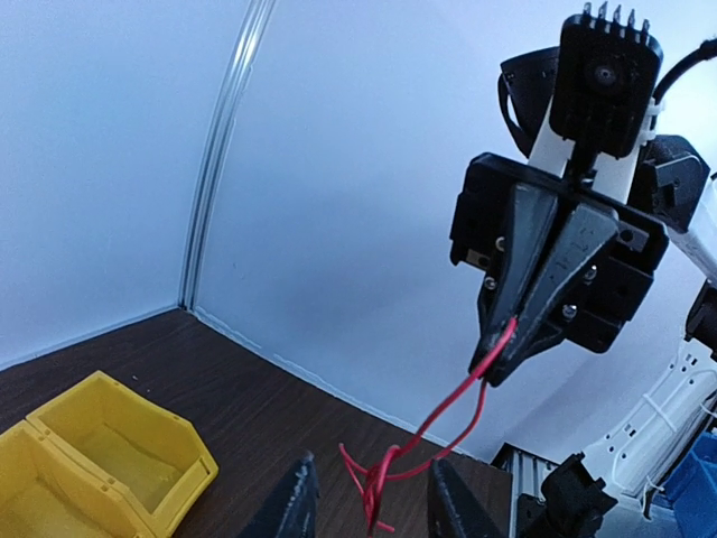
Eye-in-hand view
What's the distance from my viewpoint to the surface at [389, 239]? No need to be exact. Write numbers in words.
Twenty-four inches.
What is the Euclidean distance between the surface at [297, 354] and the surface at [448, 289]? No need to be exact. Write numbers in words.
Twelve inches.
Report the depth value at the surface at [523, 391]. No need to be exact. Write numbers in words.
Twenty-three inches.
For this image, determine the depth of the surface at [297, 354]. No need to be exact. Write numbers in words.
Twenty-seven inches.
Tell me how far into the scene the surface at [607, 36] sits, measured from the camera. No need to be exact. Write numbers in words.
Three inches.
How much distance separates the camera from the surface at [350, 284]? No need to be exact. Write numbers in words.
Twenty-five inches.
